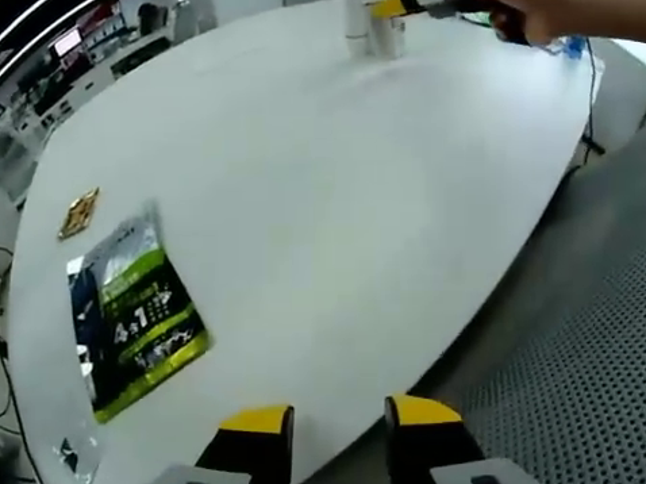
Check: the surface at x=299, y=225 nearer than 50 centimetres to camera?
yes

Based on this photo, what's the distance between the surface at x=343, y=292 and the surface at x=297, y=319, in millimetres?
30 millimetres

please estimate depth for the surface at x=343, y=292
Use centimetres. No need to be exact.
16 centimetres

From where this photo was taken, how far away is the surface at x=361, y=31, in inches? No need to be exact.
13 inches

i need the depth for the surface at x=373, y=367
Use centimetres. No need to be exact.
13 centimetres

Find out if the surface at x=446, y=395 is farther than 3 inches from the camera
yes

